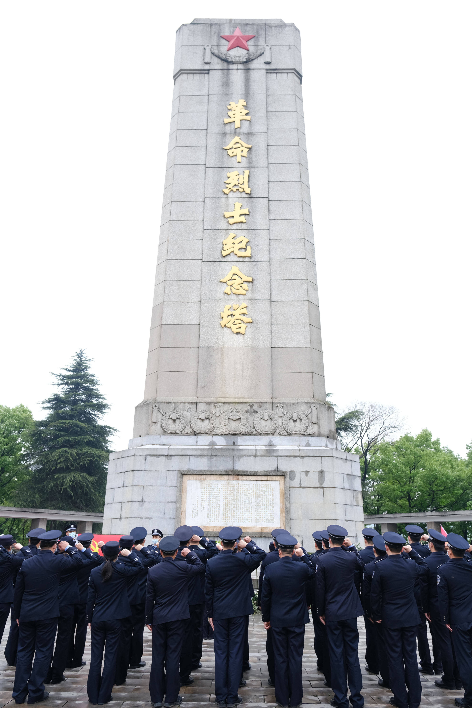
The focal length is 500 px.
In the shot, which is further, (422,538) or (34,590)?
(422,538)

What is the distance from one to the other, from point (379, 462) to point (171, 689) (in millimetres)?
30478

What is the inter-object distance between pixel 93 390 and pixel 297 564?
1101 inches

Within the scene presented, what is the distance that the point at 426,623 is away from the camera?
7.04 metres

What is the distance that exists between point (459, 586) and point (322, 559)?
156cm

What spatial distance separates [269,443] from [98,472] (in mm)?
19039

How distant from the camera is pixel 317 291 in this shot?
1406cm

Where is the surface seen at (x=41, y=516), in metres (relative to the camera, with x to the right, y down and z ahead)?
(-7.51, 6.29, 19.39)

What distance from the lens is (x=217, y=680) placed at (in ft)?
16.2

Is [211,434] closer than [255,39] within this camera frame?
Yes

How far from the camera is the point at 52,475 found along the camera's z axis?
2714cm

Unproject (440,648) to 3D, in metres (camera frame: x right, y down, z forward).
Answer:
(2.38, 3.43, 5.85)

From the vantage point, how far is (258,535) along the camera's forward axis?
35.5 feet

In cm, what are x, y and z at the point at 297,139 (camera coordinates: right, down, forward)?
(183, -643, 1500)

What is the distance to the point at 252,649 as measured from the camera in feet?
23.1

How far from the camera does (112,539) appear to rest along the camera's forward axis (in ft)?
32.3

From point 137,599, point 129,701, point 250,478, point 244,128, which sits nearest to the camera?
point 129,701

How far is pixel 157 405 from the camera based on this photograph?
12.3 meters

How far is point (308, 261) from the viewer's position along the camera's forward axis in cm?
1394

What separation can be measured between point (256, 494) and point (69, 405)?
2215 cm

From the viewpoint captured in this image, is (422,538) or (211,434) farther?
(211,434)

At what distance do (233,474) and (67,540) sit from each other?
5323mm

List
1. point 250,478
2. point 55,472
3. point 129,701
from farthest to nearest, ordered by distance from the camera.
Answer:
point 55,472
point 250,478
point 129,701
